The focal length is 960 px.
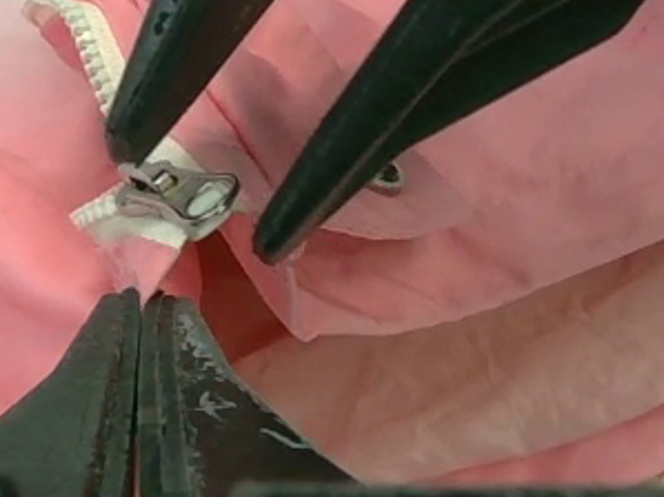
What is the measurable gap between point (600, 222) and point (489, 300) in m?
0.028

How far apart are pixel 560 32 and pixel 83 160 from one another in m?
0.232

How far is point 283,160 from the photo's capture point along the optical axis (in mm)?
167

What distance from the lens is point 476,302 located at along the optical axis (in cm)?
19.9

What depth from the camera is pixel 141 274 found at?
5.78 inches

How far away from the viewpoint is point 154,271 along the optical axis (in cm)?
14.6

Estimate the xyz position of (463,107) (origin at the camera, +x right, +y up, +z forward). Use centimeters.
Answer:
(1.8, 2.1, 14.4)

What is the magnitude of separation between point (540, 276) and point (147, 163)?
0.286 ft

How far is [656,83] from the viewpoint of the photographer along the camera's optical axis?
0.722 ft

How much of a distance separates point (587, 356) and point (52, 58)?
0.879ft

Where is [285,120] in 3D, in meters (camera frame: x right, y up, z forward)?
(-0.009, 0.024, 0.176)

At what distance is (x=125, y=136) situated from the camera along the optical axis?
0.139m

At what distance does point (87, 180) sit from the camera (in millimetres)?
330

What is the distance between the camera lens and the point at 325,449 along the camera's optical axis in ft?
0.826

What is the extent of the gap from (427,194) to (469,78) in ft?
0.153

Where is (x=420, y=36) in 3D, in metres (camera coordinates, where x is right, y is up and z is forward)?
(0.011, 0.027, 0.122)

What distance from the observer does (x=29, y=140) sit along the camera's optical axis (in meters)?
0.369
